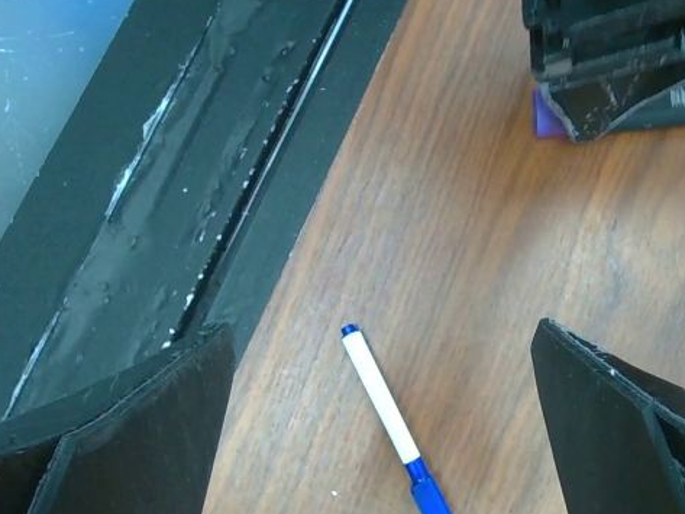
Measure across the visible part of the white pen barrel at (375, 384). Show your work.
True span ~ 6.6 cm
Edges: (350, 333), (412, 459)
Span in the image = sqrt((412 - 350)**2 + (459 - 333)**2) = 140 px
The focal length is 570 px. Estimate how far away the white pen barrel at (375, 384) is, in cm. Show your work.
Depth = focal length * true span / span in the image = 570 * 6.6 / 140 = 26.9 cm
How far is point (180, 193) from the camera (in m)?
0.306
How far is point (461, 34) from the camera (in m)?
0.315
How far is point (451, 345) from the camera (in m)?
0.284
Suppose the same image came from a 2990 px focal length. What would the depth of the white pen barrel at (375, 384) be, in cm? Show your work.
Depth = focal length * true span / span in the image = 2990 * 6.6 / 140 = 141.0 cm
